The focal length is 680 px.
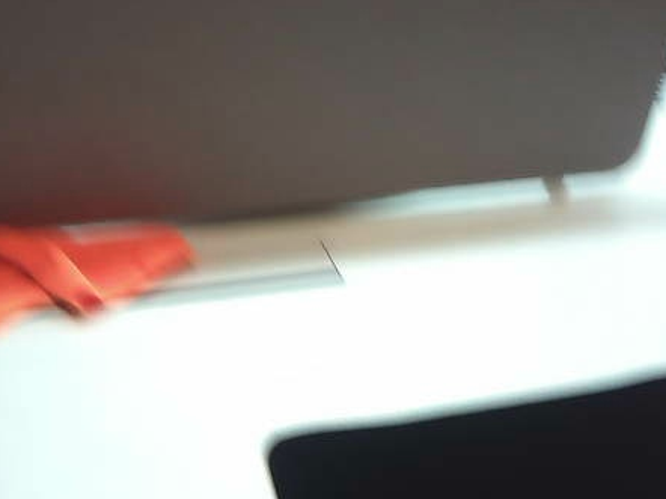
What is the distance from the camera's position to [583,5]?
2.440ft

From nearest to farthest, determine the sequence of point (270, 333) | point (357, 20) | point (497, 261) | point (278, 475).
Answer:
1. point (278, 475)
2. point (270, 333)
3. point (357, 20)
4. point (497, 261)

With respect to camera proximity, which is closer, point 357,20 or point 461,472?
point 461,472

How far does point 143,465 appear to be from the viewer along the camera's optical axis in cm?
46.0

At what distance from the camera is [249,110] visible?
2.306ft

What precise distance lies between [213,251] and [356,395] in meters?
0.273

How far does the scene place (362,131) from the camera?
752 millimetres

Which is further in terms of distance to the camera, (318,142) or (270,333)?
(318,142)

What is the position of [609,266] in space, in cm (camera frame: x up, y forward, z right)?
(-1.8, 72.9, 28.4)

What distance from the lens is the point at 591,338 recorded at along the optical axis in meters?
0.614

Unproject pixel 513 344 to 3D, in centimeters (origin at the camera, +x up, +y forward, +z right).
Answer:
(-8.3, 60.2, 15.6)

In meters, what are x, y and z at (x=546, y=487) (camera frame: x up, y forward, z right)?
(-0.158, 0.457, 0.141)

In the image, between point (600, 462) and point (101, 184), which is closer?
point (600, 462)

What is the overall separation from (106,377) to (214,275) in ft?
0.585

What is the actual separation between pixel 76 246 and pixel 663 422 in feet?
1.812

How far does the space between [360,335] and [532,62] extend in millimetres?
368

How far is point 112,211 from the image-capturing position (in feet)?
2.368

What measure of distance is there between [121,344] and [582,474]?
37.6 cm

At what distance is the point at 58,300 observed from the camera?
2.068ft

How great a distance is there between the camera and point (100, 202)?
2.338ft

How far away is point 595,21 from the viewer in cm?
75.8

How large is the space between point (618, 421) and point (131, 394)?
368mm

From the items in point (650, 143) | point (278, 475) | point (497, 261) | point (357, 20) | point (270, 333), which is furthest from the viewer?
point (650, 143)
